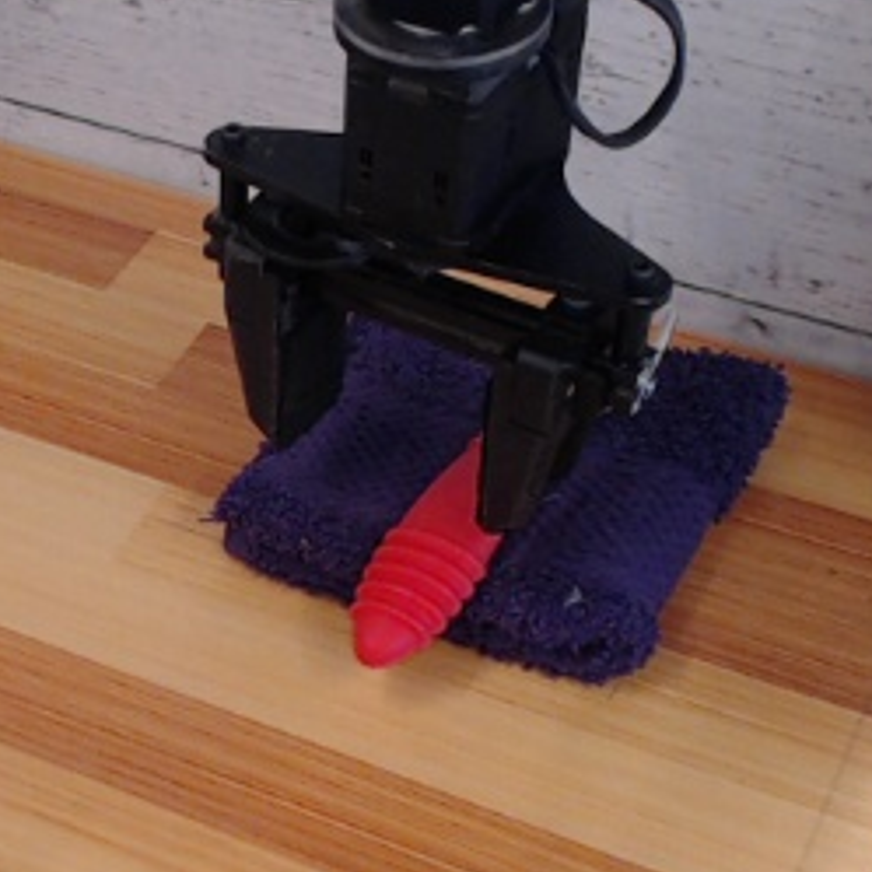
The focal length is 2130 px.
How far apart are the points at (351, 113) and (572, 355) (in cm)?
6.3
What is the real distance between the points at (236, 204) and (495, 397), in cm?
7.2
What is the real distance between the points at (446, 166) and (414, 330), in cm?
4.6
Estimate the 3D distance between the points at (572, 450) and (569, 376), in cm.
3.9
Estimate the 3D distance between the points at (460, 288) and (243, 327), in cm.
4.8
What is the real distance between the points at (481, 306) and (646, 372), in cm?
3.6
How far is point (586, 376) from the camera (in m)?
0.418
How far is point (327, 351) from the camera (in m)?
0.473
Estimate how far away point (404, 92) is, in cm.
39.6
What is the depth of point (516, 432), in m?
0.425
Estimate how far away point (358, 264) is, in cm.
44.1
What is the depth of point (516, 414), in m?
0.422
